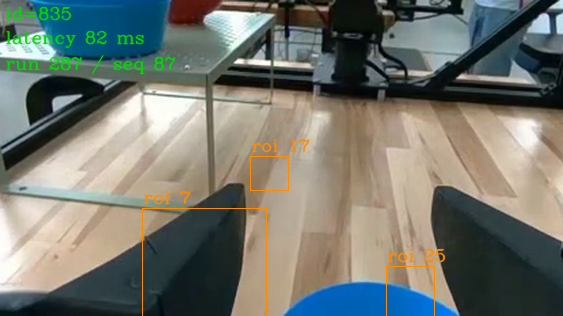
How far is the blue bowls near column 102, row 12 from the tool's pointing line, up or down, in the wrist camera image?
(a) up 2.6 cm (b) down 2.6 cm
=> a
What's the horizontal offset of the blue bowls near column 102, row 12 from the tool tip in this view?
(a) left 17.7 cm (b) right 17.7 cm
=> a
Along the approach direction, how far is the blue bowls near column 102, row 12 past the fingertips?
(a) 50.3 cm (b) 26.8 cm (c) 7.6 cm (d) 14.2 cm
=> b
